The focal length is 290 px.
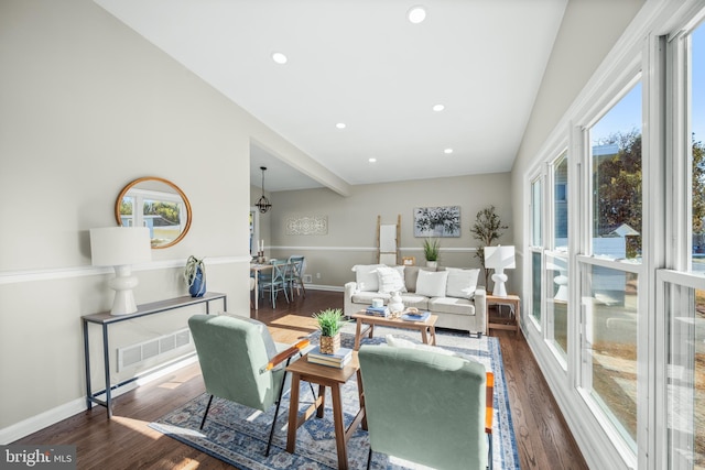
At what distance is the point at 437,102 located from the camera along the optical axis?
338 centimetres

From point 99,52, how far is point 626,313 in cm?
390

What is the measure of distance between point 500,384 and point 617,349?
1.22 meters

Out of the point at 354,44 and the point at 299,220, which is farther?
the point at 299,220

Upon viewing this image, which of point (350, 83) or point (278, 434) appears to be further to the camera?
point (350, 83)

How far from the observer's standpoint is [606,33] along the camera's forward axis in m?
1.43

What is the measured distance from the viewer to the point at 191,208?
9.80 ft

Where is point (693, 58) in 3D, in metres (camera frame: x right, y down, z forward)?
(1.16, -0.60, 0.99)

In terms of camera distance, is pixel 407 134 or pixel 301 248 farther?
pixel 301 248

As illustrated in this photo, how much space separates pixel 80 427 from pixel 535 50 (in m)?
4.47

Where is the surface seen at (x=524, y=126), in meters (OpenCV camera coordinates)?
(2.31, -1.46, 3.88)

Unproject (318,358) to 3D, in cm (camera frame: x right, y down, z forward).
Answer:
(-21, 77, 179)

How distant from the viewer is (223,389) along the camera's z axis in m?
1.86

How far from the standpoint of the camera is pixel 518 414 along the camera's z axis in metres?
2.10

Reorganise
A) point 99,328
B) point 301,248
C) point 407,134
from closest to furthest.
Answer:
point 99,328, point 407,134, point 301,248

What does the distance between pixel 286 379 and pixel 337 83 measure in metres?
2.83

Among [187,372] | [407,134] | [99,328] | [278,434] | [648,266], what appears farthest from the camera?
[407,134]

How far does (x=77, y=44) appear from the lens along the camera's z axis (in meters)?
2.15

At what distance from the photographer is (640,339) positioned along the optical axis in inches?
47.9

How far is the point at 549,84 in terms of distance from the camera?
2.54m

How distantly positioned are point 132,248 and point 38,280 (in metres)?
0.56

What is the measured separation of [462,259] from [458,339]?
9.48 feet

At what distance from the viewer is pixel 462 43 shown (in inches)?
95.2
